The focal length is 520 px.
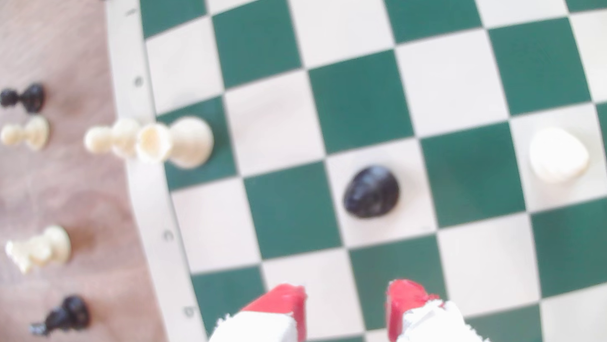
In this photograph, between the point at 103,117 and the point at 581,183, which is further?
the point at 103,117

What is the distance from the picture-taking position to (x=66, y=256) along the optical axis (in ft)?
0.788

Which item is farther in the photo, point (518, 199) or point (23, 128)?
point (23, 128)

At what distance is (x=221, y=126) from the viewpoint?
21.5 centimetres

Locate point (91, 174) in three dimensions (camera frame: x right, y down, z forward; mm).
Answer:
(-106, 1, 237)

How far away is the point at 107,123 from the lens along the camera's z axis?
0.232 metres

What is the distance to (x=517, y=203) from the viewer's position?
18.3 centimetres

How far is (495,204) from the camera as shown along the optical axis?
0.186m

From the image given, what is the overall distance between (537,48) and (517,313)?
0.346ft

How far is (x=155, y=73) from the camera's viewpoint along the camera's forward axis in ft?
0.732

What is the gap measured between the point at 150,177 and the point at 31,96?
92 millimetres

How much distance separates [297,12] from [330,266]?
0.104 m

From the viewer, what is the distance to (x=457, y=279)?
7.53 inches

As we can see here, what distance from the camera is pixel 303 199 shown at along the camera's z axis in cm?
20.7

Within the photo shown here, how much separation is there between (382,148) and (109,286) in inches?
5.91

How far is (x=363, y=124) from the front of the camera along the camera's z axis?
199 millimetres

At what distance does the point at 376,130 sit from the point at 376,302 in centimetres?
6.8

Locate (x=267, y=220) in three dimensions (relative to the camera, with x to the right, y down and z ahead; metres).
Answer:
(-0.015, 0.020, 0.211)

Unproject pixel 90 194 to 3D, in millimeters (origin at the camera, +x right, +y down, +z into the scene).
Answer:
(-107, 11, 238)

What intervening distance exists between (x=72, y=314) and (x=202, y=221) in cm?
9.4
